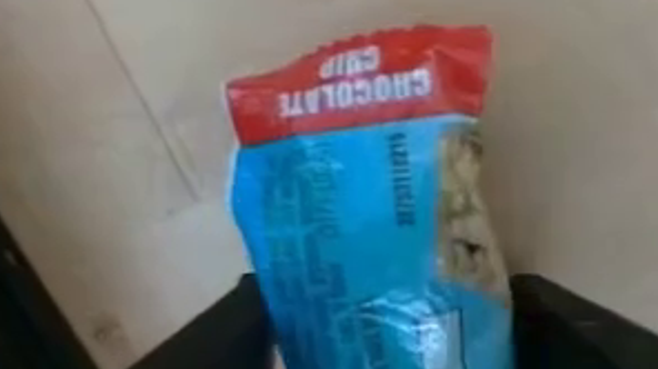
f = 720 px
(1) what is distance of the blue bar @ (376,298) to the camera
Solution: about 3.4 inches
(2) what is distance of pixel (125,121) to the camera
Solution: about 4.5 inches
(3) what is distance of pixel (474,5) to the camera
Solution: about 3.8 inches
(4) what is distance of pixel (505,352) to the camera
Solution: about 3.6 inches
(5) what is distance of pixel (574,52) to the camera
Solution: about 3.8 inches
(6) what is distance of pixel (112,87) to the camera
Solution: about 4.4 inches
